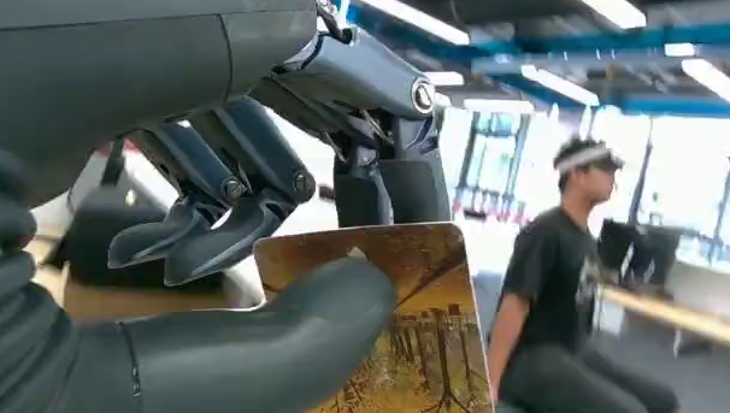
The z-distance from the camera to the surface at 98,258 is 67.5 centimeters.
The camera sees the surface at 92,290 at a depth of 66.6 centimeters.
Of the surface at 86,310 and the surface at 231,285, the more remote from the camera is the surface at 231,285.
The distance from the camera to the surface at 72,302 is 64.8 centimeters.
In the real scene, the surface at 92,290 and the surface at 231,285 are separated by 17.4 centimeters, point to point.
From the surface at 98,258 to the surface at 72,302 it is 6.1 centimeters.
